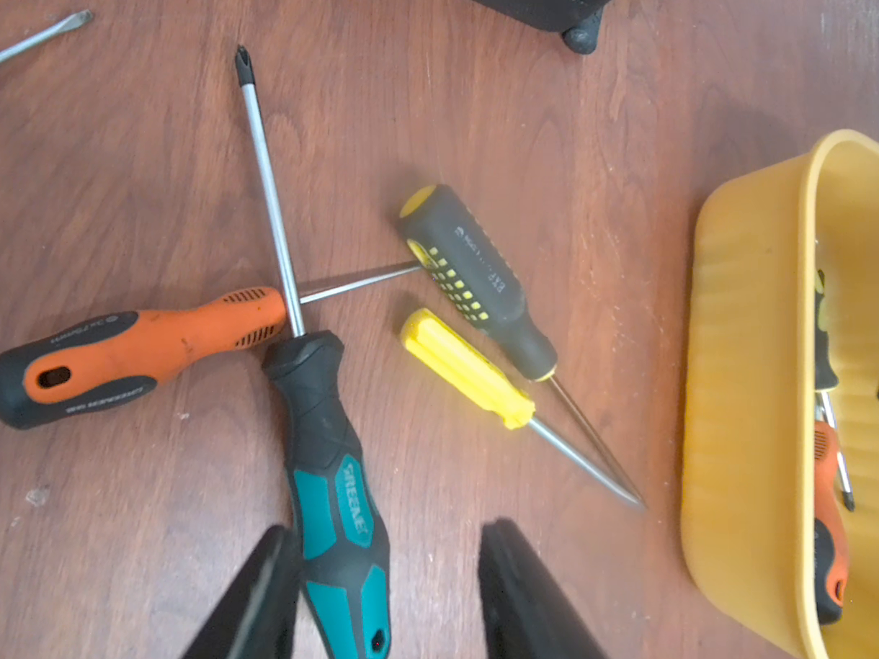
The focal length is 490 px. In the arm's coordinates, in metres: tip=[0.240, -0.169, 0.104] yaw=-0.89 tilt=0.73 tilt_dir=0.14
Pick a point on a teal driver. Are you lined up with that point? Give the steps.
Teal driver: at (340, 514)
Where the gripper would land if lowered straight down: (304, 459)
Error right in the picture ≈ 0.010 m
Error up in the picture ≈ -0.016 m
Picture right, in the arm's axes = (cos(yaw), sin(yaw)) = (cos(-0.89), sin(-0.89)) = (0.629, -0.777)
Picture up, in the arm's axes = (-sin(yaw), cos(yaw)) = (0.777, 0.629)
Move = error right * picture right + error up * picture up = 0.010 * (0.629, -0.777) + (-0.016) * (0.777, 0.629) = (-0.006, -0.018) m
New position = tip + move = (0.240, -0.169) + (-0.006, -0.018) = (0.234, -0.187) m
Length of the move = sqrt((-0.006)^2 + (-0.018)^2) = 0.019 m
Lined up (within 0.02 m)? 0.019 < 0.02, so yes
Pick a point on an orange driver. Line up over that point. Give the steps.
Orange driver: at (132, 350)
Where the gripper would land if lowered straight down: (304, 459)
Error right in the picture ≈ -0.053 m
Error up in the picture ≈ 0.034 m
Picture right, in the arm's axes = (cos(yaw), sin(yaw)) = (cos(-0.89), sin(-0.89)) = (0.629, -0.777)
Picture up, in the arm's axes = (-sin(yaw), cos(yaw)) = (0.777, 0.629)
Move = error right * picture right + error up * picture up = -0.053 * (0.629, -0.777) + 0.034 * (0.777, 0.629) = (-0.007, 0.063) m
New position = tip + move = (0.240, -0.169) + (-0.007, 0.063) = (0.233, -0.106) m
Length of the move = sqrt((-0.007)^2 + 0.063^2) = 0.063 m
Lined up before moving (within 0.02 m)? 0.063 >= 0.02, so no
